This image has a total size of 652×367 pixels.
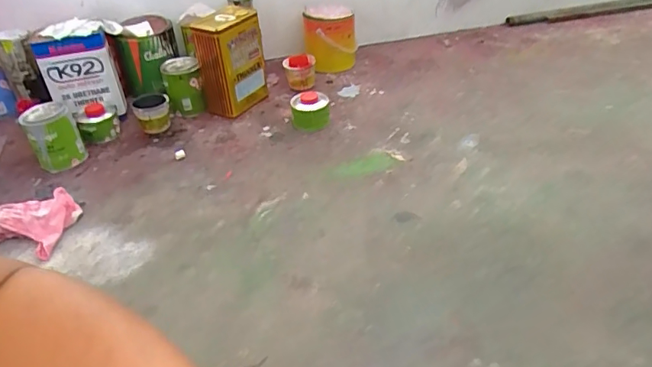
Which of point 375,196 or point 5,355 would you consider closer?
point 5,355

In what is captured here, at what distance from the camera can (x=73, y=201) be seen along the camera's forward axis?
1.05 meters

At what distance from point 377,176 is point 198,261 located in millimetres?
423

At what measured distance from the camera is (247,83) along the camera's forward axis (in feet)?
4.52

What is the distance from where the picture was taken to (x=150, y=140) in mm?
1254

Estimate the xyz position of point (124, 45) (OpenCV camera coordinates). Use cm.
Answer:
(-54.7, -37.3, 137.2)

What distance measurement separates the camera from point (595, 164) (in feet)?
3.66

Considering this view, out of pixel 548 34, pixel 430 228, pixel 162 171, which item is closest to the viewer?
pixel 430 228

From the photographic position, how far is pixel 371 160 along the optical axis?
1.16 metres

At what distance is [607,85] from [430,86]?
481 mm

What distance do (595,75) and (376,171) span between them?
817 mm

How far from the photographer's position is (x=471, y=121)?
1.28 m

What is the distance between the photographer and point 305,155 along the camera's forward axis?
1216mm

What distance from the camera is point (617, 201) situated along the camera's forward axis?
3.295ft

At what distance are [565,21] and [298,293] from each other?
5.258ft

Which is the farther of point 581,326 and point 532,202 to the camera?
point 532,202

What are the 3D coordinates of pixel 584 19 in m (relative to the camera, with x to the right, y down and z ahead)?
(0.986, -0.625, 1.932)

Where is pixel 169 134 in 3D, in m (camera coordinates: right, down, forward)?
(-0.407, -0.128, 1.313)

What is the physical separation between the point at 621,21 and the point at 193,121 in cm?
161.6

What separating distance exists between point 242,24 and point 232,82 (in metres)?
0.15

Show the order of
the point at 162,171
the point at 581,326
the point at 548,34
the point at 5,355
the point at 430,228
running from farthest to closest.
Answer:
1. the point at 548,34
2. the point at 162,171
3. the point at 430,228
4. the point at 581,326
5. the point at 5,355

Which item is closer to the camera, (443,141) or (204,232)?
(204,232)

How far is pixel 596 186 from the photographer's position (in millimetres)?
1053
